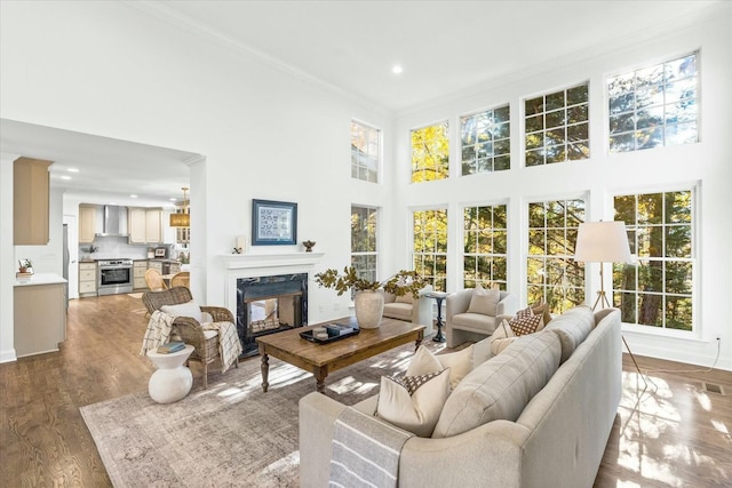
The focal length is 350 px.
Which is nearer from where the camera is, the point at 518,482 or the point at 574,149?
the point at 518,482

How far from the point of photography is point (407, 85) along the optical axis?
214 inches

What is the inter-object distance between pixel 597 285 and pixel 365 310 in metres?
3.16

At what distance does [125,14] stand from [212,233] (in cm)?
232

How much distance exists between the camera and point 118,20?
3.41m

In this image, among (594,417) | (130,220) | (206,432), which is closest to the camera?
(594,417)

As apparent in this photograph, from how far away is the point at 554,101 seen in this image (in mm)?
4930

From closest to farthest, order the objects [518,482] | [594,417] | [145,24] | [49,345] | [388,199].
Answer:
[518,482], [594,417], [145,24], [49,345], [388,199]

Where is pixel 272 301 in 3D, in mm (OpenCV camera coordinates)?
(-1292, 793, 4832)

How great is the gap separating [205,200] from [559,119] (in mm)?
4820

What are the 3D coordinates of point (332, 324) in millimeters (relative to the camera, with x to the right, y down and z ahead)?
(-356, 845, 3680)

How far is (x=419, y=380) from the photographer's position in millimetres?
1582

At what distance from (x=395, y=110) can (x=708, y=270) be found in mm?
5032

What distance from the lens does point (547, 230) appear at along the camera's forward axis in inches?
195

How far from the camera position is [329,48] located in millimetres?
4383

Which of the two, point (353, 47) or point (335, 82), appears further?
point (335, 82)

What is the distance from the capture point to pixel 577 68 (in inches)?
183

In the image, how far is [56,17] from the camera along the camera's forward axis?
309cm

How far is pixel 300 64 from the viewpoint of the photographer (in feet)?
15.7

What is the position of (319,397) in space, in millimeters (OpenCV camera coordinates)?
(-216, 713, 1622)

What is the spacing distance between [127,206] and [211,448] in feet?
30.3

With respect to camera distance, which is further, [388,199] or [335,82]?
[388,199]

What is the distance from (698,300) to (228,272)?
213 inches
